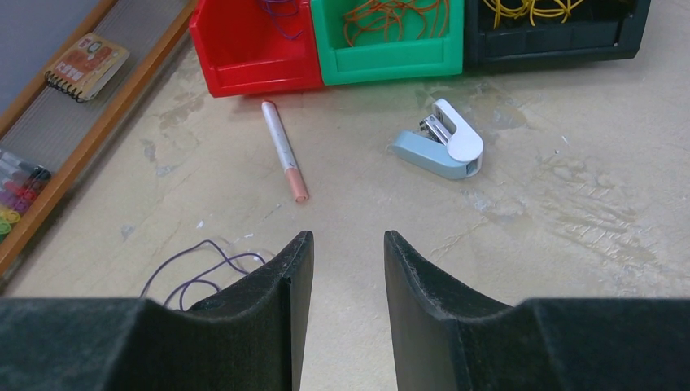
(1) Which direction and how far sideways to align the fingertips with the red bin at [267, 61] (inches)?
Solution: Measured sideways from the fingers, the position of the red bin at [267, 61] is 3.0 inches left.
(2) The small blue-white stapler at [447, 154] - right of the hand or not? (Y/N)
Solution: Y
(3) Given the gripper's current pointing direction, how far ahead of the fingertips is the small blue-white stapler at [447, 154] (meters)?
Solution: In the gripper's forward direction, the gap from the tips to the small blue-white stapler at [447, 154] measures 0.110 meters.
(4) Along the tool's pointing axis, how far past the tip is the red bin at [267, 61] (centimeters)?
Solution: The axial distance from the jaws to the red bin at [267, 61] is 22.2 centimeters.
